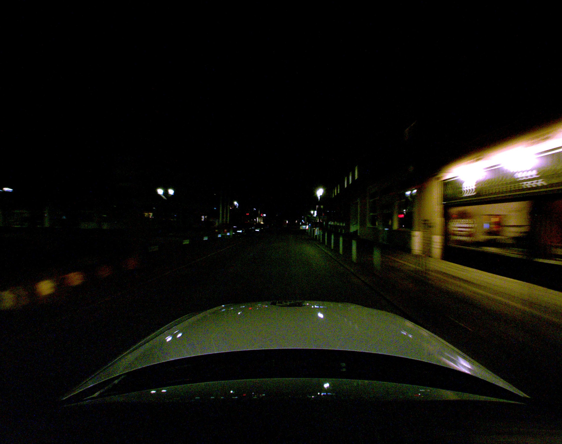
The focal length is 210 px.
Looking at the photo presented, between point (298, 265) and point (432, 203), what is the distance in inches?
251

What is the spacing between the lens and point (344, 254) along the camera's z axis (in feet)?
31.7

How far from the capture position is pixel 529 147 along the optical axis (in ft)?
17.0

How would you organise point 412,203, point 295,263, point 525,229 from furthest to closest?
point 412,203 > point 295,263 > point 525,229

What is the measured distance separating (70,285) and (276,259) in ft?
19.6

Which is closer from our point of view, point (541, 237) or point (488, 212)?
point (541, 237)

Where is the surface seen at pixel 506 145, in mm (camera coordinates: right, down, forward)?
(6072, -2045, 5760)

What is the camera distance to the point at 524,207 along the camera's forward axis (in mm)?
5222

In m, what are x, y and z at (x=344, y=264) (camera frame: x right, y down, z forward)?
(2.12, 1.53, 7.52)

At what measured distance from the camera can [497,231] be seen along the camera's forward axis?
7817 mm

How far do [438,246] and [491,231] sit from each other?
1.83 m

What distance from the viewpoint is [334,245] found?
13.8m

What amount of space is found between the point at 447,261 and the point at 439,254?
2.05 feet

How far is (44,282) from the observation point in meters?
4.55

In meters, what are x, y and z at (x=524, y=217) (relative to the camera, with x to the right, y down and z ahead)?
(5.95, -0.09, 5.22)

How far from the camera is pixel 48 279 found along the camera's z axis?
4.62 m

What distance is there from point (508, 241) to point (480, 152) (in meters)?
2.80

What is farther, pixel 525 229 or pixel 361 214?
pixel 361 214

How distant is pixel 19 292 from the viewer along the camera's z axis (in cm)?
415

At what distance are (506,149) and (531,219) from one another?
2.01 metres

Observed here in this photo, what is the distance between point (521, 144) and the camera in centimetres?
537

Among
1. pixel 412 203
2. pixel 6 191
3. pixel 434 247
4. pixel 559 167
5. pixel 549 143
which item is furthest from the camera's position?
pixel 6 191
